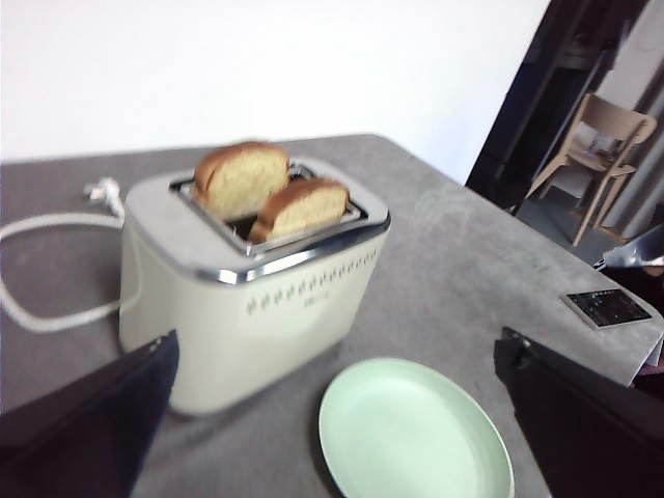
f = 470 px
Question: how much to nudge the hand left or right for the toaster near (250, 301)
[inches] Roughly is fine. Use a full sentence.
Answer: The sideways correction needed to align the end effector with the toaster near (250, 301) is 3 in to the left.

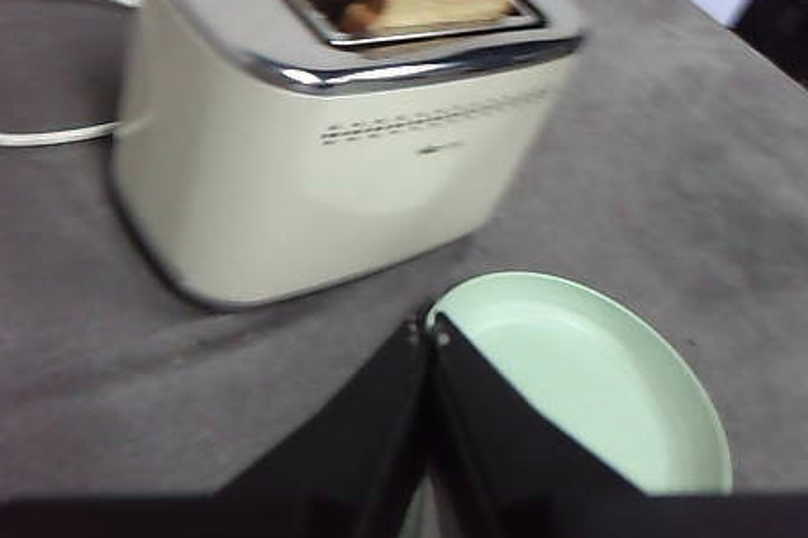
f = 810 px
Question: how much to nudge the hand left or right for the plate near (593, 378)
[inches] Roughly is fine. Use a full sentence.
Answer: The sideways correction needed to align the end effector with the plate near (593, 378) is 4 in to the right.

